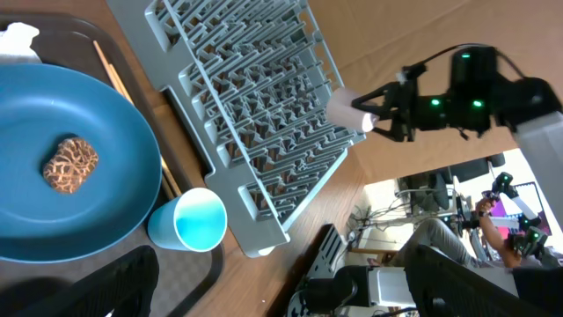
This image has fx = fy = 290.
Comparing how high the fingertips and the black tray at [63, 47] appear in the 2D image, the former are lower.
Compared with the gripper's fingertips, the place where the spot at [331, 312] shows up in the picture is lower.
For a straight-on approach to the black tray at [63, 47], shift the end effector 27 centimetres to the left and 4 centimetres up.
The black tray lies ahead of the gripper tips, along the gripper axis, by 31 centimetres.
